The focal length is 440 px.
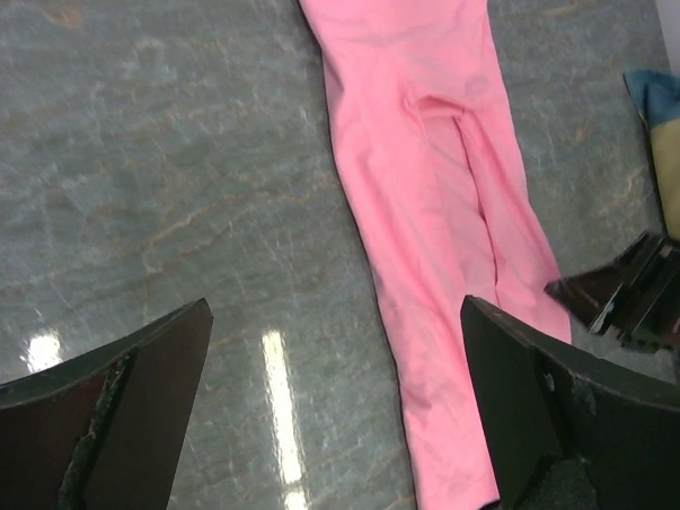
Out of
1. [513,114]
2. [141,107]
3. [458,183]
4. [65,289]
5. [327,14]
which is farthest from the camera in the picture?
[513,114]

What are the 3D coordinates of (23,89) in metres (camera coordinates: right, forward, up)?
(-0.223, 0.306, 0.116)

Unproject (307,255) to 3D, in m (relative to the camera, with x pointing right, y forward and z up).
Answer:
(-0.028, 0.382, 0.000)

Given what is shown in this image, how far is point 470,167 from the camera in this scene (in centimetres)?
46.7

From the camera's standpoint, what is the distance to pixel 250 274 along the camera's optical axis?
358 millimetres

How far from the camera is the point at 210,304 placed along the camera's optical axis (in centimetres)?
34.1

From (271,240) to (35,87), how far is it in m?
0.201

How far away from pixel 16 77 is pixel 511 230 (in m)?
0.452

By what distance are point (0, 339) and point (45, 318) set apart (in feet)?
0.088

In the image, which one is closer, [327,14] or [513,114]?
[327,14]

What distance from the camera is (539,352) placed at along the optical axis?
0.094 meters

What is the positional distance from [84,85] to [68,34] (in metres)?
0.040

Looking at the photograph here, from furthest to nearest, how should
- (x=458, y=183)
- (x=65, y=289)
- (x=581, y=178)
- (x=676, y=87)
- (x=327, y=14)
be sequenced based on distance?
(x=676, y=87), (x=581, y=178), (x=458, y=183), (x=327, y=14), (x=65, y=289)

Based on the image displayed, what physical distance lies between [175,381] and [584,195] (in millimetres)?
580

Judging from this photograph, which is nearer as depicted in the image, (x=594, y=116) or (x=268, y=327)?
(x=268, y=327)

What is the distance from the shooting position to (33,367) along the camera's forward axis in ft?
0.940

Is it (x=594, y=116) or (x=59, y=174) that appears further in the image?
(x=594, y=116)

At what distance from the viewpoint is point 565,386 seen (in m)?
0.080

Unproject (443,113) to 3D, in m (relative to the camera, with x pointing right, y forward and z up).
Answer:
(0.108, 0.460, 0.148)

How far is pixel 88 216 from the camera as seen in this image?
12.31 inches

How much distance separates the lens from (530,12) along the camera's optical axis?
0.568 meters

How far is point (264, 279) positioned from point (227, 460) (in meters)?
0.140

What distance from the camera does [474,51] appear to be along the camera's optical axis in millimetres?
492
